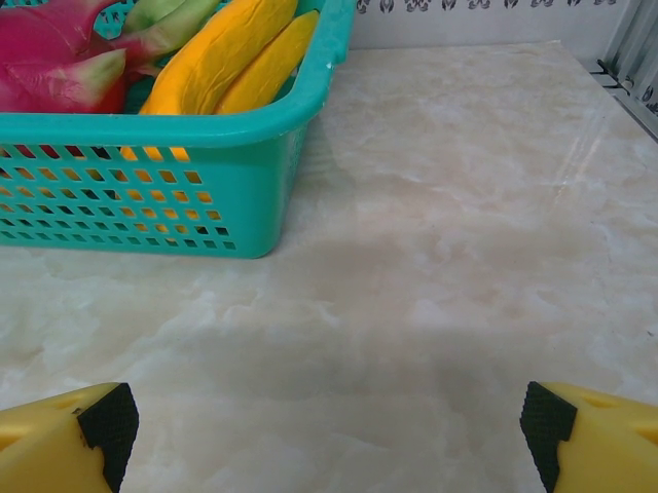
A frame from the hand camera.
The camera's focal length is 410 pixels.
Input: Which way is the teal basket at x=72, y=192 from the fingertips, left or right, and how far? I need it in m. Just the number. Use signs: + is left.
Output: +0.119
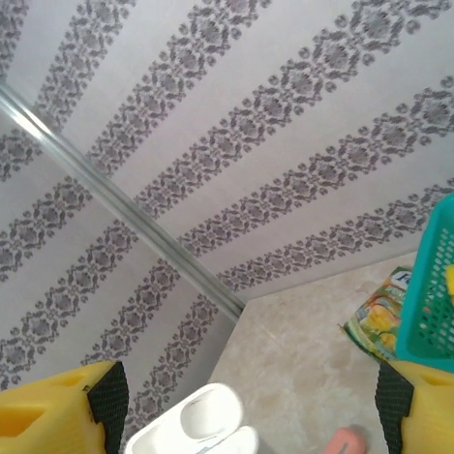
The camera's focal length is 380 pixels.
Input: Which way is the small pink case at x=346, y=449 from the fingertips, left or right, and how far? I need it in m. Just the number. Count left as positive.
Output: -0.113
